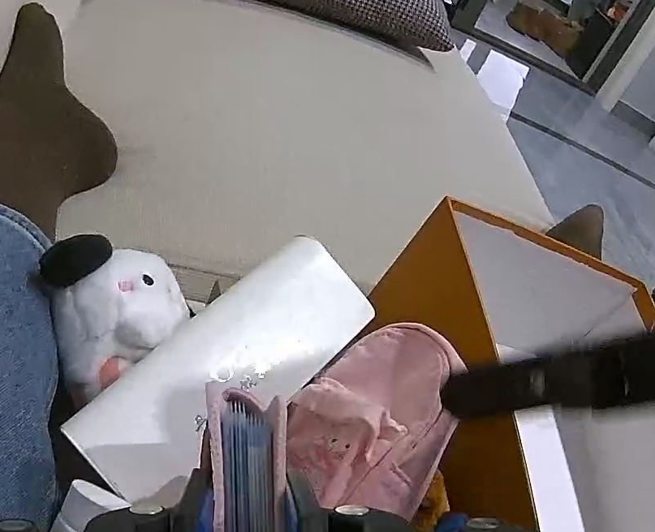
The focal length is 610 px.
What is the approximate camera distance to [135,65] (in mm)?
574

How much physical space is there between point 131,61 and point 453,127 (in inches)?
15.23

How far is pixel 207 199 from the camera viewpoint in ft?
1.530

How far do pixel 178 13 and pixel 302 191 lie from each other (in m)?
0.338

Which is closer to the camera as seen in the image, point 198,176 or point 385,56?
point 198,176

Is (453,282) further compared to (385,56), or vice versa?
(385,56)

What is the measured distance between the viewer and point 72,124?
17.57 inches

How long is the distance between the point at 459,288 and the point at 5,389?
0.238 metres

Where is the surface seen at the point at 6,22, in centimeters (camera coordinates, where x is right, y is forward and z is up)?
(-27.3, 46.2, 22.8)

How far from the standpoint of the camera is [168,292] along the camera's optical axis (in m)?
0.306

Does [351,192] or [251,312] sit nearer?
[251,312]

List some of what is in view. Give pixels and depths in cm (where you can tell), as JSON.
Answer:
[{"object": "pink wallet", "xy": [247, 521], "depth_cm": 12.5}, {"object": "white box", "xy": [226, 359], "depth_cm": 26.5}, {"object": "orange box", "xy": [492, 423]}, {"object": "plush toy", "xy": [120, 311], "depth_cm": 28.1}]

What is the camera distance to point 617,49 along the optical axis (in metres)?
3.316

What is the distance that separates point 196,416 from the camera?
0.253m

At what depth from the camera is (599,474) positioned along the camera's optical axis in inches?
16.86

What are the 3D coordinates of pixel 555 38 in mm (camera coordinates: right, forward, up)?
(1467, 3556, 1478)

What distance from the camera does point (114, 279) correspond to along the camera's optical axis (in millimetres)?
290

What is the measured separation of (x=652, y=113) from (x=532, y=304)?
143.18 inches
